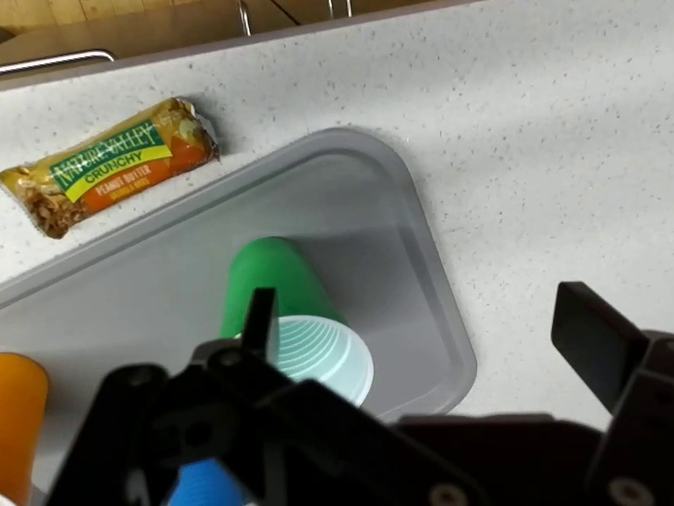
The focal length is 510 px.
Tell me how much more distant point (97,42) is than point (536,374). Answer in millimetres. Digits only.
239
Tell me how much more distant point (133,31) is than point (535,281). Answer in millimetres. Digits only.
359
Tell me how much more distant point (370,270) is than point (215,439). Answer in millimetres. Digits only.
298
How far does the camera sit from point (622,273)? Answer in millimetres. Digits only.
465
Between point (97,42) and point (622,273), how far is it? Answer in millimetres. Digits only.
753
